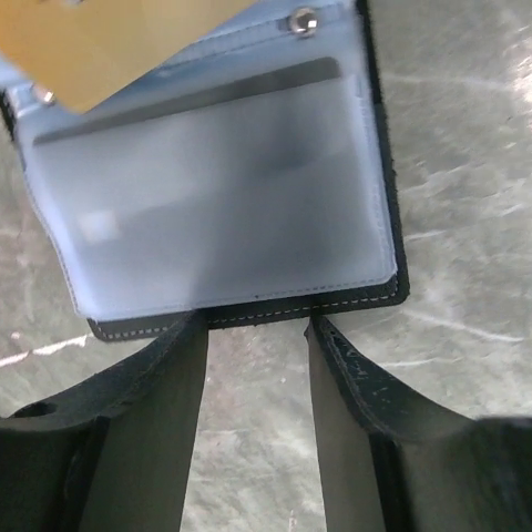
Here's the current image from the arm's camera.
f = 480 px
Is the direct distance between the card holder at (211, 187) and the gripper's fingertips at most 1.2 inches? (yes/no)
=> No.
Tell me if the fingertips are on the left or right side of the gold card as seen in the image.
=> Right.
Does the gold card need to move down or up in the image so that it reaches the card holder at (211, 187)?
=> Down.
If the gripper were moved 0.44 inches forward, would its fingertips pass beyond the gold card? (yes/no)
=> No.
